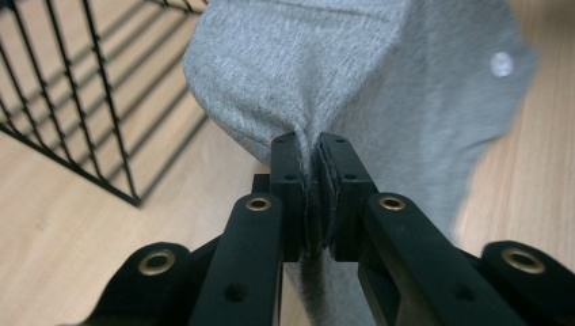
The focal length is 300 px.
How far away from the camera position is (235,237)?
0.211 ft

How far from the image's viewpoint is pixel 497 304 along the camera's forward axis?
0.046m

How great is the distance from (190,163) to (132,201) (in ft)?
0.150

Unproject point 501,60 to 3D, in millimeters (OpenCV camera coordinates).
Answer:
(166, -80, 228)

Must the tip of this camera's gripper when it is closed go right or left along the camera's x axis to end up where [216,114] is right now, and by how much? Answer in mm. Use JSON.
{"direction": "left", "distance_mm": 42}

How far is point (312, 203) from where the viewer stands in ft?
0.319

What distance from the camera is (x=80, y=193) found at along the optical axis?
8.12 inches

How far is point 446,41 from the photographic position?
0.214 m

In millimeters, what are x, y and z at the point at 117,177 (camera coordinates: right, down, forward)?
(-122, 10, 210)

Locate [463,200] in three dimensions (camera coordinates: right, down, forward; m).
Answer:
(0.109, 0.023, 0.182)

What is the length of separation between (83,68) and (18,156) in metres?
0.097

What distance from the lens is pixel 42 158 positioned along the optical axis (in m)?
0.224

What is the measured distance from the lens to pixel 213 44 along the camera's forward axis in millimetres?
151

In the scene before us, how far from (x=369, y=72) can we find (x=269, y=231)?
102mm

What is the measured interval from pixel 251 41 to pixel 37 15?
32.4 centimetres

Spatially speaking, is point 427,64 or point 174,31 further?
point 174,31

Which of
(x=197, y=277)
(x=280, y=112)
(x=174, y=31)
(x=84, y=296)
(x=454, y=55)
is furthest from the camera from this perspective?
(x=174, y=31)

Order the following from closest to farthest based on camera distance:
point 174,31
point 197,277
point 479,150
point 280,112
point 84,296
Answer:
point 197,277, point 280,112, point 84,296, point 479,150, point 174,31

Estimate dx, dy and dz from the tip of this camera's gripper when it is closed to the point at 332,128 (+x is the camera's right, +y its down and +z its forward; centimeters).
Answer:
(0.9, -1.7, 1.3)

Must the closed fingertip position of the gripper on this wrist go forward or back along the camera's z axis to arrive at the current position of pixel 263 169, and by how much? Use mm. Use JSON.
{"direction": "forward", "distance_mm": 92}

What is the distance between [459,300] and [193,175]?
18.5 centimetres

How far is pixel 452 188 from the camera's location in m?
0.182

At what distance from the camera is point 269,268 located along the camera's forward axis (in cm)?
5.6

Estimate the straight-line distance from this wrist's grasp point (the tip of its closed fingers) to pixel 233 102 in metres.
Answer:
0.048

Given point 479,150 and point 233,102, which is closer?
point 233,102

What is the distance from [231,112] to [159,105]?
0.141 m

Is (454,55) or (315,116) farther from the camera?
(454,55)
